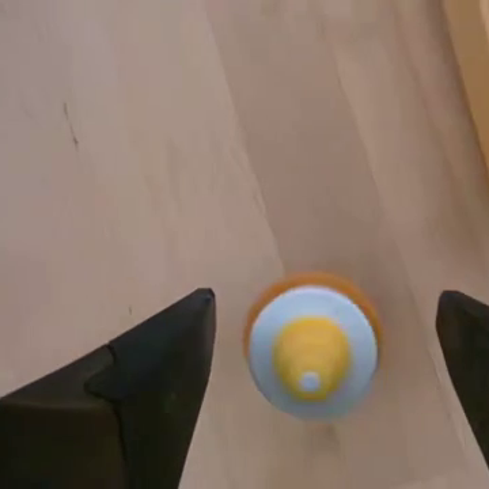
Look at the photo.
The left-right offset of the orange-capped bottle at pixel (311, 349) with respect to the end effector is 6 millimetres to the left.
